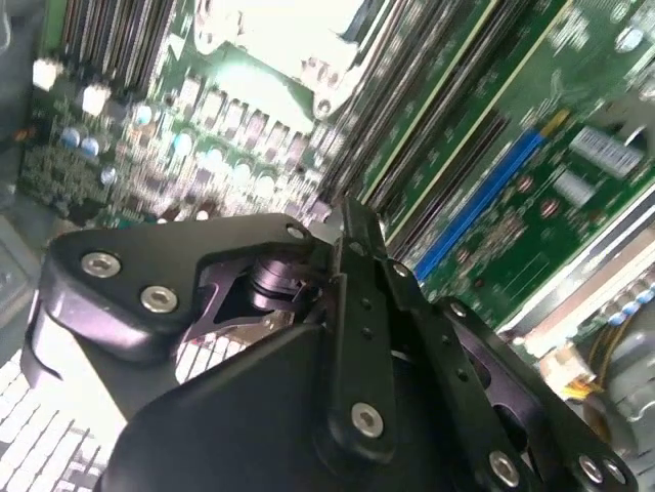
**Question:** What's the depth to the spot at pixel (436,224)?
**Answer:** roughly 20.7 cm

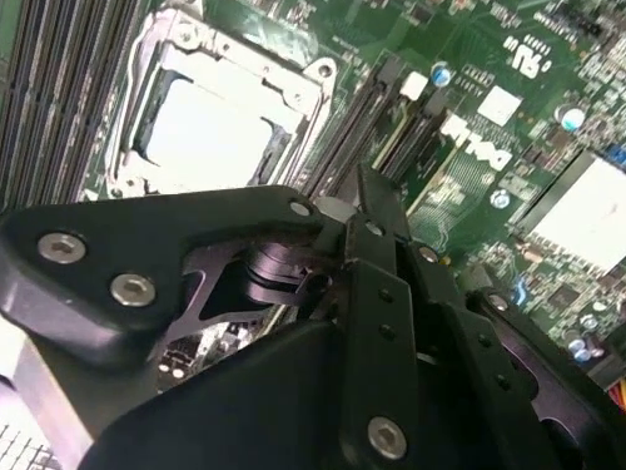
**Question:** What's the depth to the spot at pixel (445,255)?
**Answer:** roughly 23.0 cm

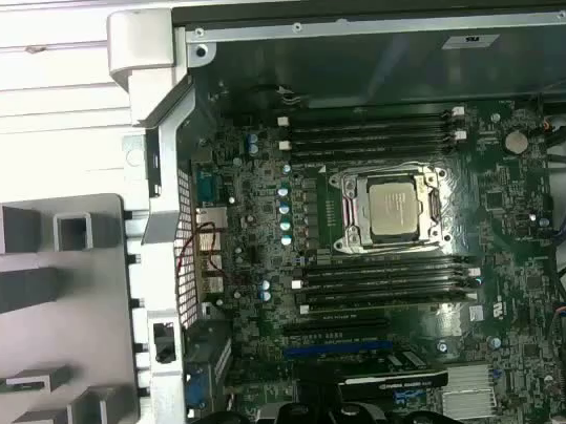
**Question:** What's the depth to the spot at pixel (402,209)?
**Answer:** roughly 35.1 cm

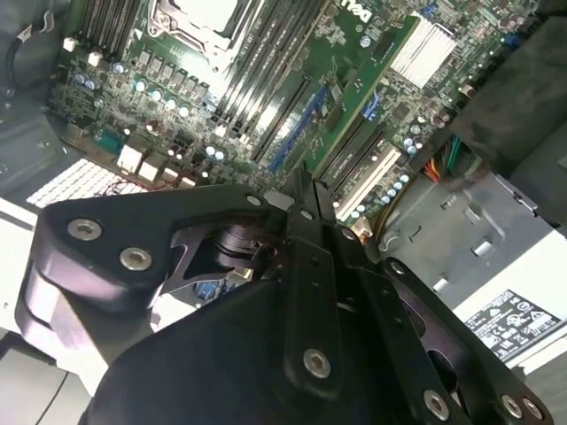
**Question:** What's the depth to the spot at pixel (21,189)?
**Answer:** roughly 23.9 cm

